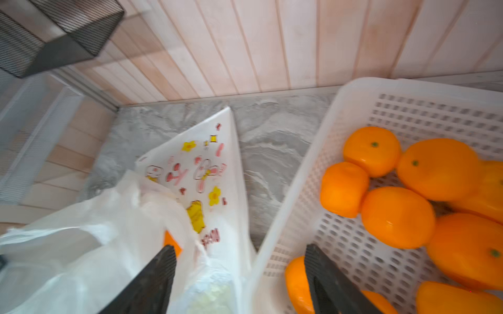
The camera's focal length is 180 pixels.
**Question:** Suppose the orange at (397, 212) gets nudged to the left in the picture; would it end up more centred?
**Answer:** yes

**Question:** With 12 o'clock as straight ahead, which is closer to the direction of the white perforated basket at (423, 110) for a viewer at the camera looking where it looks: 3 o'clock or 9 o'clock?
**Answer:** 3 o'clock

